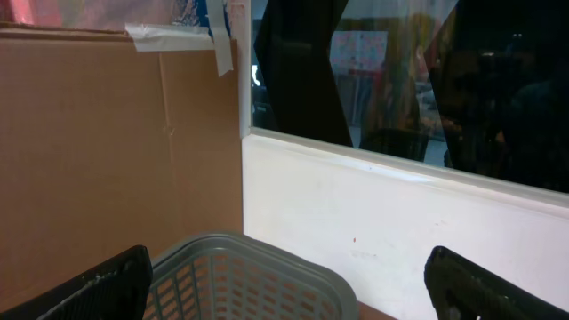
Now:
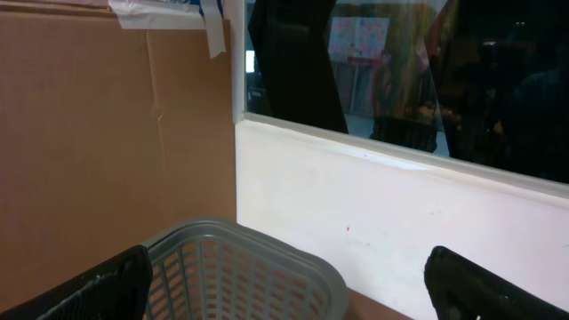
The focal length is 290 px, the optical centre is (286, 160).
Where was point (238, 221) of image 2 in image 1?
[247, 235]
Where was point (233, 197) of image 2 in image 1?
[240, 210]
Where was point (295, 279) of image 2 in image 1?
[305, 291]
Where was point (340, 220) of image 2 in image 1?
[347, 232]
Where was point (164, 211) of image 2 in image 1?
[174, 224]
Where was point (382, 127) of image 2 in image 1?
[385, 139]
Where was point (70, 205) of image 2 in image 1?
[86, 220]
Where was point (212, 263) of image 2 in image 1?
[222, 276]
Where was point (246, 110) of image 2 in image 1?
[252, 125]
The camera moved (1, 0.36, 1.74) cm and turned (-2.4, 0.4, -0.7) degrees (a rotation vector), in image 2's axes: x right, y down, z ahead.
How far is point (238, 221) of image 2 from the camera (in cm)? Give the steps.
In image 1: (247, 235)
Lens distortion: small
With the camera's turn undone = (247, 235) rotated by (2.4, -0.4, 0.7) degrees = (244, 222)
Parallax in x = 244 - 238 = 6 px, too small to triangulate
Depth ≈ 89.8 cm
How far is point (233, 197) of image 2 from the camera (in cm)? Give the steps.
In image 1: (240, 210)
Lens distortion: small
With the camera's turn undone = (240, 210) rotated by (2.4, -0.4, 0.7) degrees = (238, 197)
Parallax in x = 238 - 233 = 5 px, too small to triangulate
Depth ≈ 85.3 cm
